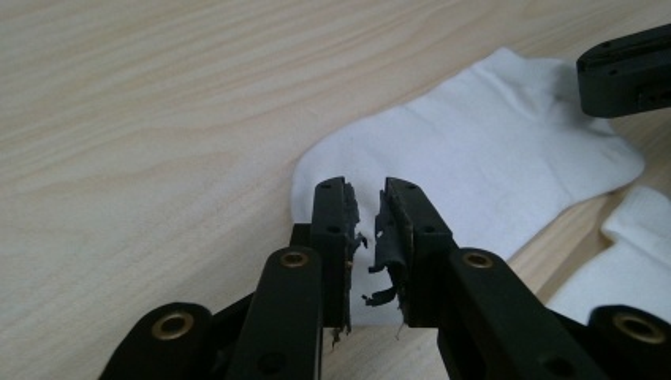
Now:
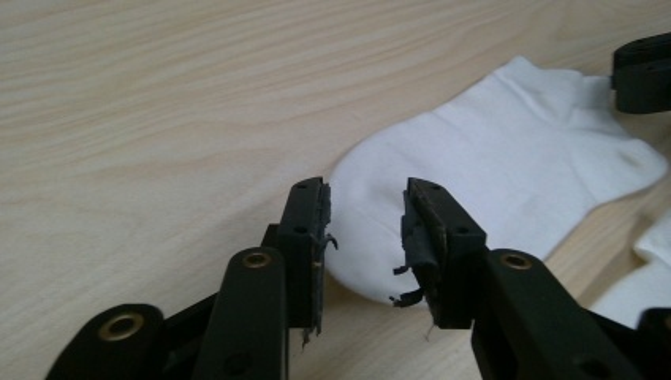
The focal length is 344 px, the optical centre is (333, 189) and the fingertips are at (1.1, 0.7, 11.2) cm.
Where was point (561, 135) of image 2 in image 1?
[539, 130]
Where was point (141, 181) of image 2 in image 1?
[87, 196]
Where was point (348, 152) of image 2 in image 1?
[308, 151]
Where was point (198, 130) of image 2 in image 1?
[146, 138]
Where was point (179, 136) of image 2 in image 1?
[126, 146]
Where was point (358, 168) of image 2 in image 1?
[320, 167]
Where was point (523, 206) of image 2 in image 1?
[495, 203]
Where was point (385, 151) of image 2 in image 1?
[349, 147]
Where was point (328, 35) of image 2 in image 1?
[283, 29]
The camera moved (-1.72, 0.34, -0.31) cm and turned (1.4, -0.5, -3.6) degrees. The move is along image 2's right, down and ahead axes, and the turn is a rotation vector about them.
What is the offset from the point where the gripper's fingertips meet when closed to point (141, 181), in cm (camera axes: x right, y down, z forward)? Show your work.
Same point in image 1: (87, 196)
Lens distortion: small
Without the rotation = (87, 196) rotated by (-1.4, 0.5, 3.6) degrees = (91, 189)
Disparity in x = 91 - 141 = -50 px
Pixels from centre = 91 - 333 = -242 px
Depth = (focal length * move right - pixels from centre * move ahead) / disparity = (344 * (-1.72) - (-242) * (-0.31)) / (-50) = (-591.68 - 75.02) / (-50) = -666.7 / (-50) = 13.3 cm
Right of the camera = (x - centre x) * depth / focal length = (141 - 333) * 13.3 / 344 = -7.4 cm
Down from the camera = (y - centre y) * depth / focal length = (181 - 189) * 13.3 / 344 = -0.3 cm
From the fingertips = (right, down, depth) - fingertips = (-7.4, -0.3, 13.3) - (1.1, 0.7, 11.2) = (-8.5, -1.0, 2.1) cm
Between the fingers? no
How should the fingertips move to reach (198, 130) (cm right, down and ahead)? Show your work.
Same point in image 1: (146, 138)
Lens distortion: small
Without the rotation = (146, 138) rotated by (-1.4, 0.5, 3.6) degrees = (154, 135)
Disparity in x = 154 - 198 = -44 px
Pixels from centre = 154 - 333 = -179 px
Depth = (focal length * move right - pixels from centre * move ahead) / disparity = (344 * (-1.72) - (-179) * (-0.31)) / (-44) = (-591.68 - 55.49) / (-44) = -647.17 / (-44) = 14.7 cm
Right of the camera = (x - centre x) * depth / focal length = (198 - 333) * 14.7 / 344 = -5.8 cm
Down from the camera = (y - centre y) * depth / focal length = (130 - 189) * 14.7 / 344 = -2.5 cm
From the fingertips = (right, down, depth) - fingertips = (-5.8, -2.5, 14.7) - (1.1, 0.7, 11.2) = (-6.9, -3.2, 3.5) cm
Between the fingers? no
